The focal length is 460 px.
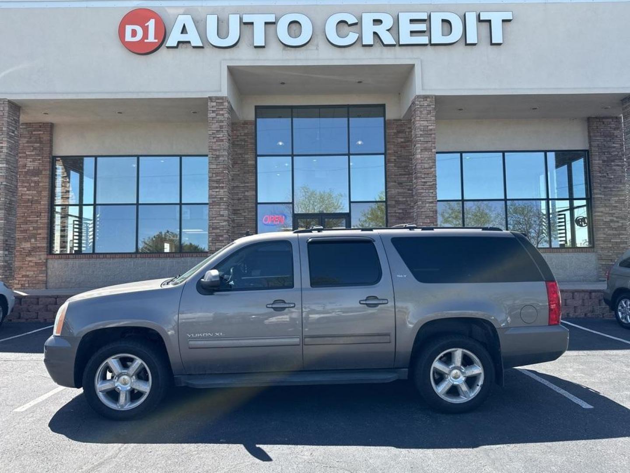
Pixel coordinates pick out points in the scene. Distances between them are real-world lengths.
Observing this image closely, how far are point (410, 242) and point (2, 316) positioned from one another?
9.60 metres

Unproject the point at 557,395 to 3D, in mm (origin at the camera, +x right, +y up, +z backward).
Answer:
(2822, -1850, -5320)

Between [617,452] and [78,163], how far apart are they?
17189mm

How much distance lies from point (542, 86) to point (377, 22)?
5.26 metres

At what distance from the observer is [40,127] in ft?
52.7

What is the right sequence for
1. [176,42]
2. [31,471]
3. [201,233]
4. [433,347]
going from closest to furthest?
[31,471] → [433,347] → [176,42] → [201,233]

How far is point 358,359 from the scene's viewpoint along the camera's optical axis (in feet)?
15.5

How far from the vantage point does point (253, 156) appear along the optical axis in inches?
615

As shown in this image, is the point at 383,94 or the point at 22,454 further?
the point at 383,94

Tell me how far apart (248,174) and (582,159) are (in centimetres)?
1200

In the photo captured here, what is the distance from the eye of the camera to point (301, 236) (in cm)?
504

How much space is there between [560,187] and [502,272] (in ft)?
44.7

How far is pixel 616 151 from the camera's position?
16375mm

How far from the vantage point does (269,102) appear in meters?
15.7

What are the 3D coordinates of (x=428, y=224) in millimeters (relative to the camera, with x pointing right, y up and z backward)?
(3347, 355, -13484)

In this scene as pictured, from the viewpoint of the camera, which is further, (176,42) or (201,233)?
(201,233)

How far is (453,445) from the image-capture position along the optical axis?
4004 mm

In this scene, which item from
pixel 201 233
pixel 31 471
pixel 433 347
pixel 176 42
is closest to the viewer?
pixel 31 471

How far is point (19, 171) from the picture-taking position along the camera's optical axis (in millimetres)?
16016

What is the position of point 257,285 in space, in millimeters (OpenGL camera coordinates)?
(-607, -511, -4793)

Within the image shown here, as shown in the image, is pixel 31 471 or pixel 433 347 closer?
pixel 31 471

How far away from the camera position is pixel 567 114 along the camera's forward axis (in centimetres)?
1584

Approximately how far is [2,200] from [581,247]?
742 inches
